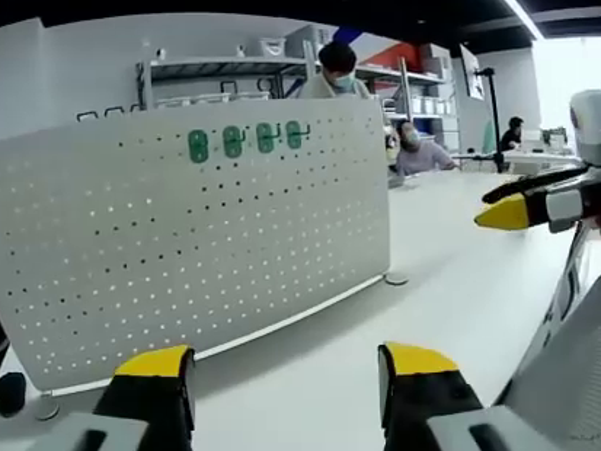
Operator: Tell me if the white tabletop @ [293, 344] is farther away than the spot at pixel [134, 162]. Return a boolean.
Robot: true
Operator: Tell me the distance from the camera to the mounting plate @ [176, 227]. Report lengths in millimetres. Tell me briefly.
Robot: The depth of the mounting plate @ [176, 227] is 385 millimeters.
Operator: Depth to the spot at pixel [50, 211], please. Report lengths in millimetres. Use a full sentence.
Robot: The distance from the camera to the spot at pixel [50, 211] is 284 millimeters.
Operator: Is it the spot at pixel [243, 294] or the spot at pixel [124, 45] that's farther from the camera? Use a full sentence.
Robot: In this photo, of the spot at pixel [243, 294] and the spot at pixel [124, 45], the more distant one is the spot at pixel [124, 45].
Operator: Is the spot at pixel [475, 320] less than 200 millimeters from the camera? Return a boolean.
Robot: false
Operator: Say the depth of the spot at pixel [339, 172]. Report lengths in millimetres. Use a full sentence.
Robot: In camera coordinates, the spot at pixel [339, 172] has a depth of 527 millimeters.
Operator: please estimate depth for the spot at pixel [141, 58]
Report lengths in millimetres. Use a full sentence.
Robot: The camera is separated from the spot at pixel [141, 58] by 2289 millimeters.
